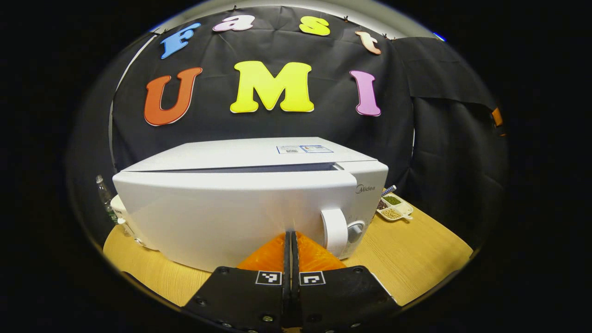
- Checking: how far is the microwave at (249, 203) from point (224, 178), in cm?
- About 3.4 cm.
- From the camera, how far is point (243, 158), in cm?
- About 17.9 cm.
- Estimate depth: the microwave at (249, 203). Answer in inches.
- About 4.8 in.
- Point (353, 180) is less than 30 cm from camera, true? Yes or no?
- Yes.
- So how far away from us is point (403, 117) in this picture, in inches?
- About 24.0 in.
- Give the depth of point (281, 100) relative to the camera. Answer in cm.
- About 55.7 cm.
